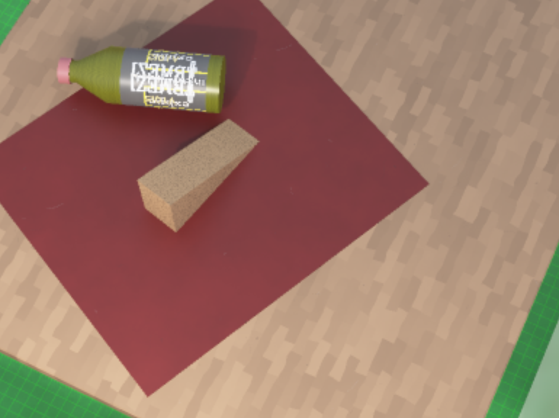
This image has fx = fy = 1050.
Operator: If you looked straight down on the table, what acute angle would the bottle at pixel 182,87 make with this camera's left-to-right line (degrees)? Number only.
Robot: 6
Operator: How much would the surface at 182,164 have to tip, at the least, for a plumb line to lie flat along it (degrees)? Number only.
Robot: 62
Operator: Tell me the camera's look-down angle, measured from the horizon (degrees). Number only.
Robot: 68
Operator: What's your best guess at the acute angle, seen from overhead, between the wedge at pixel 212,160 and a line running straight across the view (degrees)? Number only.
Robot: 51
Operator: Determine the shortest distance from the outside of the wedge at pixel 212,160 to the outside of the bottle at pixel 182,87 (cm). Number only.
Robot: 1.2
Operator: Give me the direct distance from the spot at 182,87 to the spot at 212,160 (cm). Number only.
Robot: 9.0
